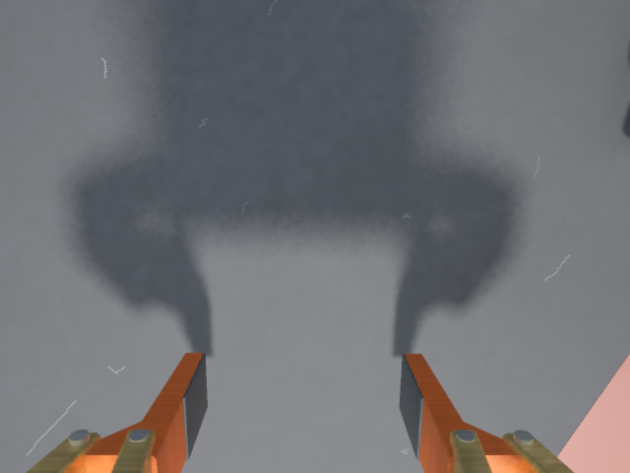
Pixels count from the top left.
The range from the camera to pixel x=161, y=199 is 17 cm.
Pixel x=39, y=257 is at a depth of 18 cm.
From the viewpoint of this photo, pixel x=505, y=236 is 18 cm away.
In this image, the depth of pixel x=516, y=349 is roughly 19 cm.
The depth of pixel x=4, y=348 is 19 cm.
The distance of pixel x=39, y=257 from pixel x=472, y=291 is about 17 cm.
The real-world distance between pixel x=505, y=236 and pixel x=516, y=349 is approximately 5 cm.
